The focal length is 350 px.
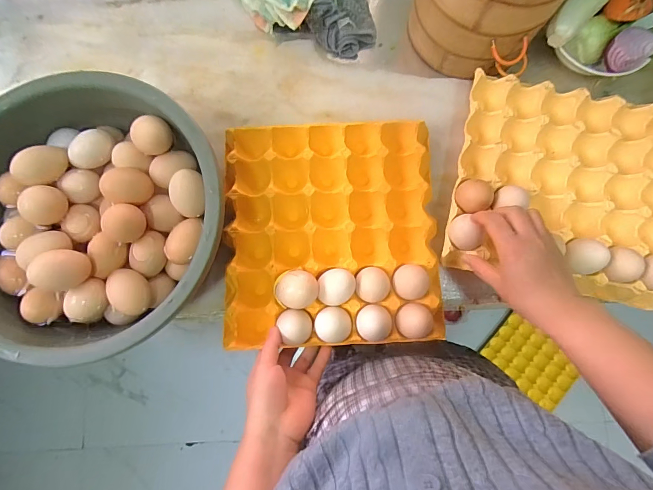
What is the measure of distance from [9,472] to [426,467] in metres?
1.47

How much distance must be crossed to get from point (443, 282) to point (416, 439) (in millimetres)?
258

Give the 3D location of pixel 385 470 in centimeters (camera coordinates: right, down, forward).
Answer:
(4.1, 15.6, 24.4)

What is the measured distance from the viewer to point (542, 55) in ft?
1.68

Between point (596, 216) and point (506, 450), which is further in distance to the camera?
point (596, 216)

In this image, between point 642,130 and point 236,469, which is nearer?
point 236,469

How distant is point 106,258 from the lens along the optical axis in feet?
1.33

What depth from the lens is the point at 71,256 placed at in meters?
0.38

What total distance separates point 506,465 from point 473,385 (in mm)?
59

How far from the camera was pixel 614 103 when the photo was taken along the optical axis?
452mm

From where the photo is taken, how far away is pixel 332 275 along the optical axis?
41.1 centimetres

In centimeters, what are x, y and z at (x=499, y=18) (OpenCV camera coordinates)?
(20.1, -26.4, 39.6)

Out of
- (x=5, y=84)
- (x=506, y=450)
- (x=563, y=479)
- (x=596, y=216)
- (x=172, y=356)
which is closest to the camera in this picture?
(x=563, y=479)

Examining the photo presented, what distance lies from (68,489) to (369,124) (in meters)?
1.36

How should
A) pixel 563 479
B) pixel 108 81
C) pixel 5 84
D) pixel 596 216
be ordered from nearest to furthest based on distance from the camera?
pixel 563 479
pixel 108 81
pixel 596 216
pixel 5 84

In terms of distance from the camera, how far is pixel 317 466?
267 millimetres

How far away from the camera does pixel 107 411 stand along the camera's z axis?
112.8 cm

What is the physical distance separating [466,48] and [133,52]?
1.580 ft

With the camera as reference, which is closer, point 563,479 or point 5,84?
point 563,479

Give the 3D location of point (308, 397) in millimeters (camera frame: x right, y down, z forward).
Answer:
(-19, 167, 387)

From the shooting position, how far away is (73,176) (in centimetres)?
42.1

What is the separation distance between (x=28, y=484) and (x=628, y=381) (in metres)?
1.54

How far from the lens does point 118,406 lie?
3.693ft
